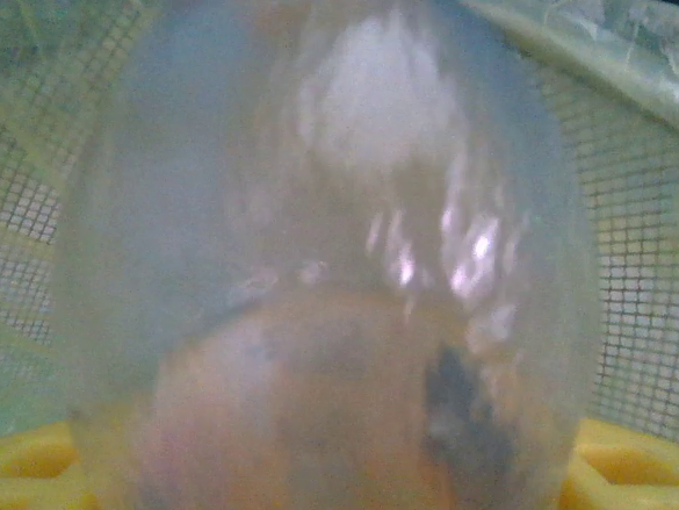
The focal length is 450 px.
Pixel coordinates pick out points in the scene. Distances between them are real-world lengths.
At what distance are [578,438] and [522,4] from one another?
8.8 cm

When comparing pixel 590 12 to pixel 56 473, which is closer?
pixel 56 473

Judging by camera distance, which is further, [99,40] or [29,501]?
[99,40]

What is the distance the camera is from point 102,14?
10.1 centimetres

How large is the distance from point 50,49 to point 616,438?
139 millimetres

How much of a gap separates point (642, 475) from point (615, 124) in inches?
2.82

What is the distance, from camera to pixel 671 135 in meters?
0.10

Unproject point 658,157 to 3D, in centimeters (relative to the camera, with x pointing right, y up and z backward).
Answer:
(7.0, 2.1, -9.9)

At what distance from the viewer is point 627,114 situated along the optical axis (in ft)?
0.32

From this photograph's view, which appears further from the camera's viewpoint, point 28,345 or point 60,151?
point 28,345

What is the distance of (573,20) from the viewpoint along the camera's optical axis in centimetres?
9.5

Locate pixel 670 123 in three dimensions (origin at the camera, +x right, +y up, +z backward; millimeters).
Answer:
(69, 27, -95)

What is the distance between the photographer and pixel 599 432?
2.92 inches

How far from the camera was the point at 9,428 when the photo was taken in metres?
0.18

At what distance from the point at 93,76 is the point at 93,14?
0.051 ft

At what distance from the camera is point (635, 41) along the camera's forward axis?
9.3 centimetres

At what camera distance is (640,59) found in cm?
9.4
